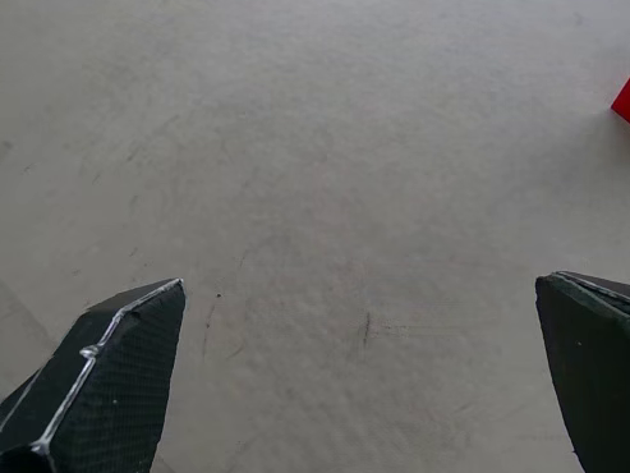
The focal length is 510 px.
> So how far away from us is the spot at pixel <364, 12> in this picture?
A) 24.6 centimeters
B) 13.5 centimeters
A
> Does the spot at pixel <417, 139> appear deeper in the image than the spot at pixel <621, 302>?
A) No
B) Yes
B
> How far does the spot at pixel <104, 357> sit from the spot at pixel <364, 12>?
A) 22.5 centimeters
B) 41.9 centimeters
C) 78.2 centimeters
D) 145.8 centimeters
A
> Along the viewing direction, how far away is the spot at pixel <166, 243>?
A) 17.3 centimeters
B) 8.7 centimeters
A
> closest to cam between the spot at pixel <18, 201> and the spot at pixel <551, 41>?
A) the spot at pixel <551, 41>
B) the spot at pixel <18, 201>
B
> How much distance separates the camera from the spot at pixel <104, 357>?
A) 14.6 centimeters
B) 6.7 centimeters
B
